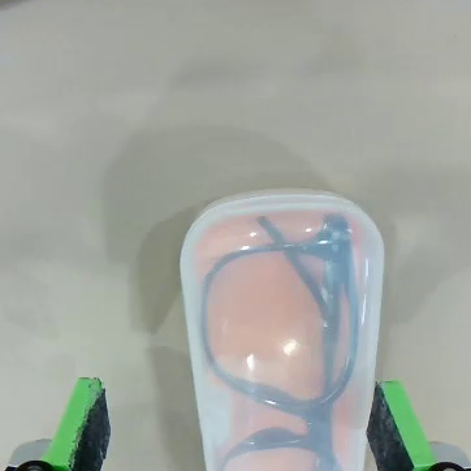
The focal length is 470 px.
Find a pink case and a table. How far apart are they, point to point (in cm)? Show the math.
Pink case: at (282, 342), depth ≈ 16.5 cm
Table: at (4, 211), depth ≈ 14.7 cm
Gap across the image ≈ 10.7 cm
Depth gap = 16.5 - 14.7 = 1.8 cm
Distance = √(gap across the image² + depth gap²) = √(10.7² + 1.8²) = 10.9 cm
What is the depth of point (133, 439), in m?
0.186
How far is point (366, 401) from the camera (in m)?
0.176
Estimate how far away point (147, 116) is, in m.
0.138
